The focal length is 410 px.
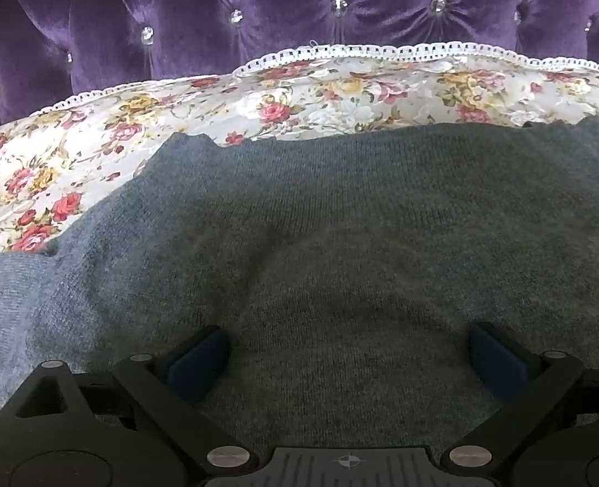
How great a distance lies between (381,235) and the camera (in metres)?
0.167

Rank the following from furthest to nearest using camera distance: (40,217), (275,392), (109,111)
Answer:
(109,111)
(40,217)
(275,392)

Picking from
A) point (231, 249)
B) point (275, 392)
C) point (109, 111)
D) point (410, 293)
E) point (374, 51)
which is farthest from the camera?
point (374, 51)

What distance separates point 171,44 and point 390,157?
0.268m

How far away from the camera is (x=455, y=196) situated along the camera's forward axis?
0.592 ft

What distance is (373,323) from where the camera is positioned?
0.135 meters

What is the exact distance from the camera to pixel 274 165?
0.208m

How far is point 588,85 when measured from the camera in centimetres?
26.9

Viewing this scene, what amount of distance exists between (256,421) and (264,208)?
0.323ft

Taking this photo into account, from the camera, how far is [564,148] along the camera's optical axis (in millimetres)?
203

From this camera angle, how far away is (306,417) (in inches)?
4.36

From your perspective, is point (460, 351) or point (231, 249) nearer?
point (460, 351)

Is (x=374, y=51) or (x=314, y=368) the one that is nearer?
(x=314, y=368)

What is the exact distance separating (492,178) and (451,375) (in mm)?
115

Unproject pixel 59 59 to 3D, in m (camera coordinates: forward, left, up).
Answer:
(0.335, 0.250, 0.183)

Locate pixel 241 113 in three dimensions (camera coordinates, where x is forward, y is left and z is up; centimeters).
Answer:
(26.2, 4.0, 8.6)

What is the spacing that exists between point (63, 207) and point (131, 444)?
0.201 meters

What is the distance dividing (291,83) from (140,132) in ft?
0.369

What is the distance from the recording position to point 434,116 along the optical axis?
0.810ft

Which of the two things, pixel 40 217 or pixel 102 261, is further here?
pixel 40 217

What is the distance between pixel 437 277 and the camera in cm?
14.7

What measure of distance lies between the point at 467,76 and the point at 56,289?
11.55 inches

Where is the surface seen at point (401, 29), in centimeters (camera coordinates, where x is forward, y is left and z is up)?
(33.1, -8.9, 19.6)
